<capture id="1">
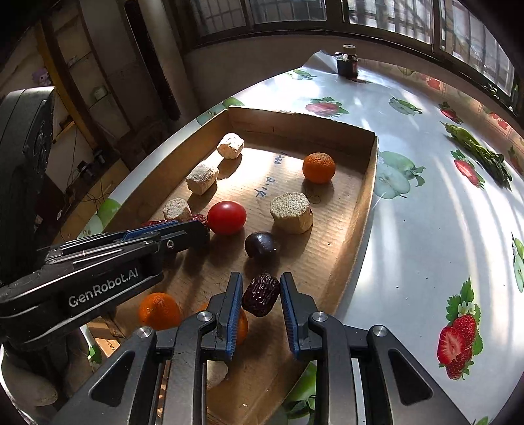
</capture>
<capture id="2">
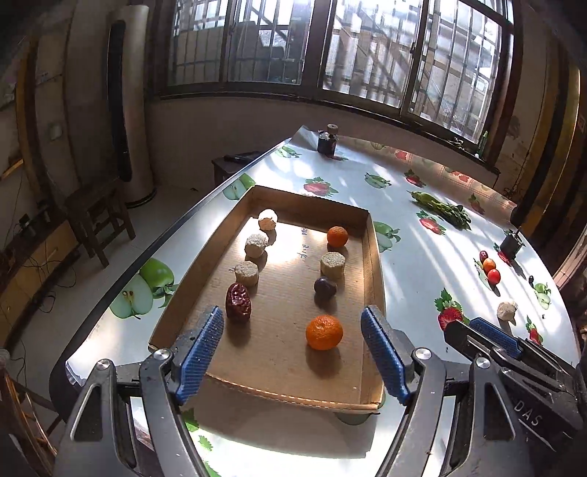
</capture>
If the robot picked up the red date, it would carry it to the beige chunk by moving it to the right in the frame.
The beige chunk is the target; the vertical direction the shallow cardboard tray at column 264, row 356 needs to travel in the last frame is up.
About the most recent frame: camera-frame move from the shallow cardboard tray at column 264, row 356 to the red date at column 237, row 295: 2.8 cm left, 5.7 cm up and 2.1 cm forward
